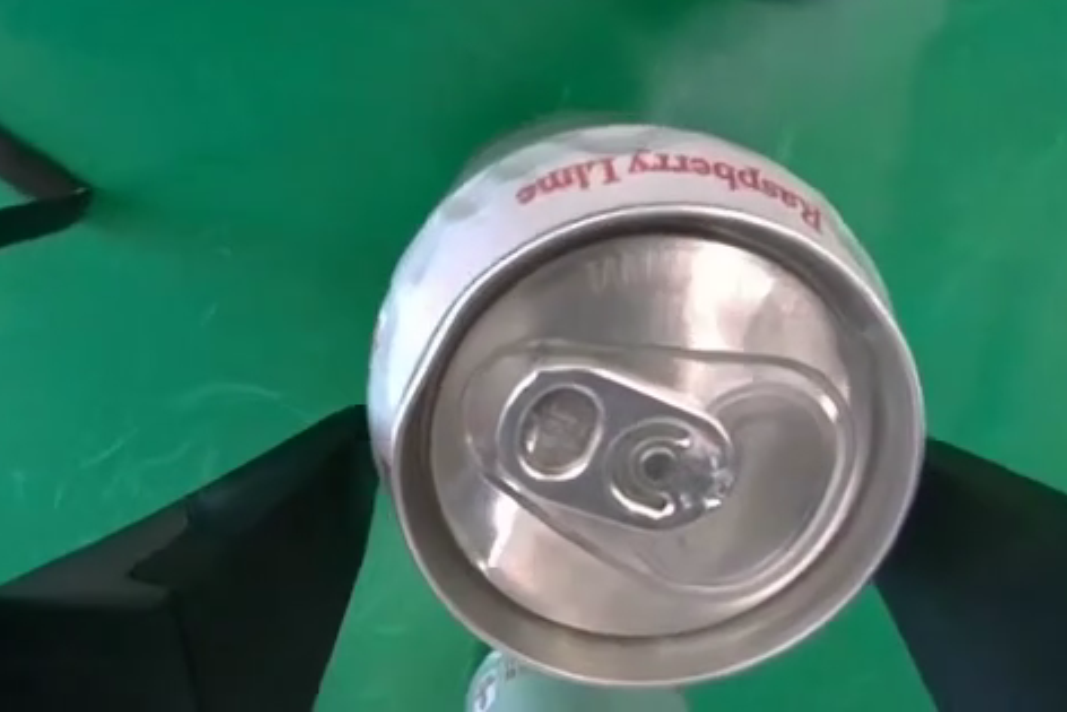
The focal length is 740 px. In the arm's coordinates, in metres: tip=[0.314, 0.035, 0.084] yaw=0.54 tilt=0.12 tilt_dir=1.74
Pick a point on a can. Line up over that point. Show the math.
Can: at (643, 394)
Spot straight below the gripper: (609, 440)
Error right in the image ≈ 0.000 m
Error up in the image ≈ 0.016 m
Image right, in the arm's axes = (cos(yaw), sin(yaw)) = (cos(0.54), sin(0.54)) = (0.858, 0.514)
Image up, in the arm's axes = (-sin(yaw), cos(yaw)) = (-0.514, 0.858)
Move = error right * image right + error up * image up = 0.000 * (0.858, 0.514) + 0.016 * (-0.514, 0.858) = (-0.008, 0.014) m
Goal = tip + move = (0.314, 0.035) + (-0.008, 0.014) = (0.306, 0.049) m
Distance to move = sqrt((-0.008)^2 + 0.014^2) = 0.016 m
Lined up to begin with (within 0.02 m)? 0.016 < 0.02, so yes
